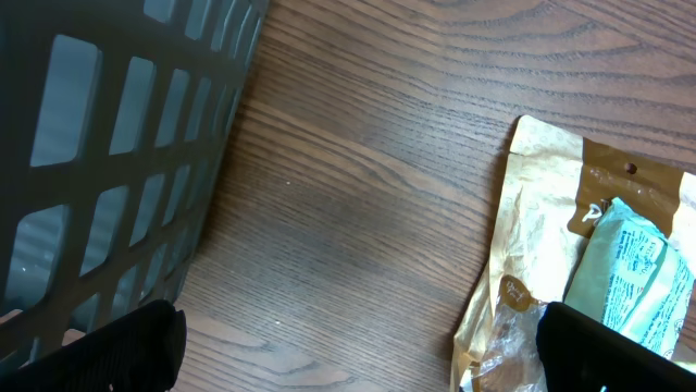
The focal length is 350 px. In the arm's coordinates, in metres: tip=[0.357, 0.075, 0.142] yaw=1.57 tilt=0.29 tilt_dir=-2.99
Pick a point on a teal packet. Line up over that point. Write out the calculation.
Teal packet: pixel (632, 284)
Going straight down, the gripper lands at: (358, 210)
Gap right in the picture ≈ 0.151 m
Gap up in the picture ≈ -0.028 m
Picture right, in the arm's axes = (cos(yaw), sin(yaw)) = (cos(1.57), sin(1.57)) = (0.001, 1.000)
Picture up, in the arm's axes = (-sin(yaw), cos(yaw)) = (-1.000, 0.001)
Move = gap right · picture right + gap up · picture up = 0.151 · (0.001, 1.000) + (-0.028) · (-1.000, 0.001) = (0.028, 0.151) m
New position = tip + move = (0.357, 0.075) + (0.028, 0.151) = (0.385, 0.226) m
Distance to move = √(0.028² + 0.151²) = 0.154 m
Already lined up (within 0.02 m)? 0.154 ≥ 0.02, so no
